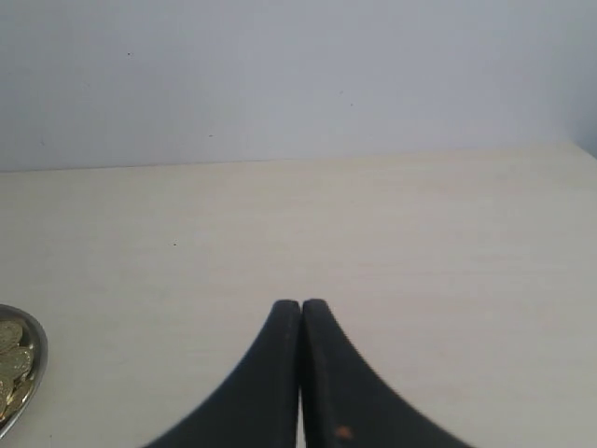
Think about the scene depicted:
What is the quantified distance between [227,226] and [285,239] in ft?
0.25

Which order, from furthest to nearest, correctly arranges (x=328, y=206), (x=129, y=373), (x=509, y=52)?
(x=509, y=52) → (x=328, y=206) → (x=129, y=373)

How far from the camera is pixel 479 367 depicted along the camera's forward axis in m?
0.34

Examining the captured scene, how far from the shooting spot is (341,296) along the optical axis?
1.367ft

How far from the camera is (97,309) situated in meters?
0.42

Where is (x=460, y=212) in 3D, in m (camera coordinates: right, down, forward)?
(0.188, 0.007, 0.532)

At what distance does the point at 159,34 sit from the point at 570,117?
1.905 feet

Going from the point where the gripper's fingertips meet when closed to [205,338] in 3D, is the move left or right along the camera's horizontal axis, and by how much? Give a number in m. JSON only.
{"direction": "left", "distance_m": 0.077}

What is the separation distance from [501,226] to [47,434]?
0.45 meters

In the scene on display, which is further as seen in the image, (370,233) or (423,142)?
(423,142)

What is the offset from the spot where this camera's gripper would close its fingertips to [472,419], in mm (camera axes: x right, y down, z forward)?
(113, 106, 184)

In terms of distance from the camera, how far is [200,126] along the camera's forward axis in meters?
0.67

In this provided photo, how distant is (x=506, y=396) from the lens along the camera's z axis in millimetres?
318

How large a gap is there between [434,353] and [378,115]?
1.277ft

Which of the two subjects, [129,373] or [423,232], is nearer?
[129,373]

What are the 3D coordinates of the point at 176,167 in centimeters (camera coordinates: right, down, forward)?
(-17.9, -5.8, 68.6)

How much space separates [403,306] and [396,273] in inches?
1.81

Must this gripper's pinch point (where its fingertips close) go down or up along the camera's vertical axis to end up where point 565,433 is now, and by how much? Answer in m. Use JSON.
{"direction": "down", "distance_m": 0.109}

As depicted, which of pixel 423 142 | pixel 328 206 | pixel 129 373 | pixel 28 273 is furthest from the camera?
pixel 423 142

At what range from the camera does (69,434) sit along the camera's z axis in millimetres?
313

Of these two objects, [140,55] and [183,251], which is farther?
[140,55]

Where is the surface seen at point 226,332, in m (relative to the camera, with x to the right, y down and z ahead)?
(-0.059, 0.106, 0.386)

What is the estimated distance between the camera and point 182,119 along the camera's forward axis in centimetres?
66.1

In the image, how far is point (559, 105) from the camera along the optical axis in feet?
2.15

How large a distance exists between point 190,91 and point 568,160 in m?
0.53

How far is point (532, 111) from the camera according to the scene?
0.66 meters

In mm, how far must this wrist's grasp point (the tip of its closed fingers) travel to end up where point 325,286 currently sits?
314
